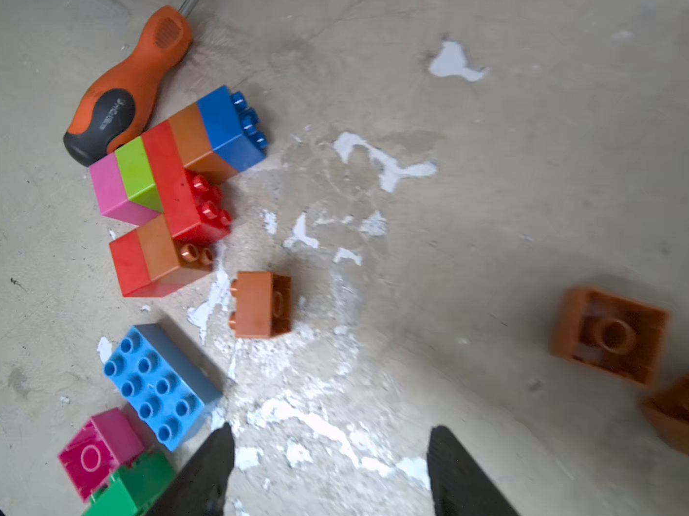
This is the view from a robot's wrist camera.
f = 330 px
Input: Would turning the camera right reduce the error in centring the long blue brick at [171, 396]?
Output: no
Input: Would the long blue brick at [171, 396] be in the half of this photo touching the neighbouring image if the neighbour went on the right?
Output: no
